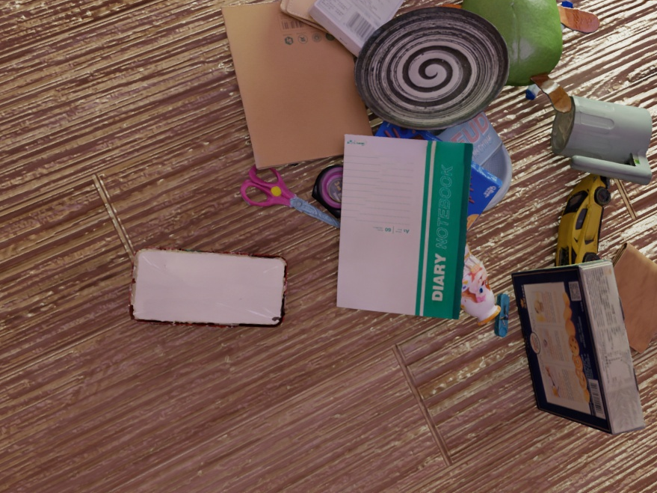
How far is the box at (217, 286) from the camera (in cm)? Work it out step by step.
Edges: (131, 284), (284, 293)
True span ≈ 17.2 cm
Span in the image = √((284 - 131)² + (293 - 284)²) = 153 px
Focal length ≈ 690 px
Depth = focal length × true span / span in the image = 690 × 17.2 / 153 = 77.6 cm
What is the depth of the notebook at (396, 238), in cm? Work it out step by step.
Edges: (403, 139), (403, 314)
True span ≈ 20.5 cm
Span in the image = 314 - 139 = 175 px
Depth = focal length × true span / span in the image = 690 × 20.5 / 175 = 80.8 cm
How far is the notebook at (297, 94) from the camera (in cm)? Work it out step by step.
Edges: (277, 1), (313, 160)
True span ≈ 19.6 cm
Span in the image = √((313 - 277)² + (160 - 1)²) = 163 px
Depth = focal length × true span / span in the image = 690 × 19.6 / 163 = 83.0 cm
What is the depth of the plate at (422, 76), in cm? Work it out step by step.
Edges: (354, 68), (508, 68)
True span ≈ 17.9 cm
Span in the image = 508 - 354 = 154 px
Depth = focal length × true span / span in the image = 690 × 17.9 / 154 = 80.2 cm
